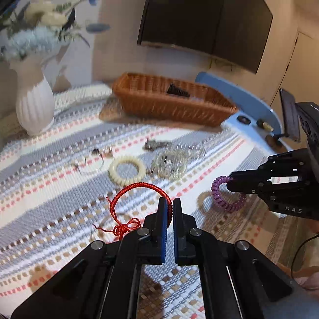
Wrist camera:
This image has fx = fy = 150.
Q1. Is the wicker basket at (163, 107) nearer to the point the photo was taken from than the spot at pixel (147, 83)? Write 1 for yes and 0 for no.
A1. 1

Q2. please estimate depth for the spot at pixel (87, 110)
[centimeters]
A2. Close to 32.7 centimeters.

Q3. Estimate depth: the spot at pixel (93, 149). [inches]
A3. Depth: 9.2 inches.

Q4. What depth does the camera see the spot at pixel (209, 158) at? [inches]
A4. 10.4 inches, roughly.

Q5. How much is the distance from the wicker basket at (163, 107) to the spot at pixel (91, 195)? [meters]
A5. It comes to 0.217 meters.

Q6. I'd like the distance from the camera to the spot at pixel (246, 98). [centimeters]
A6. Estimated at 46.6 centimeters.

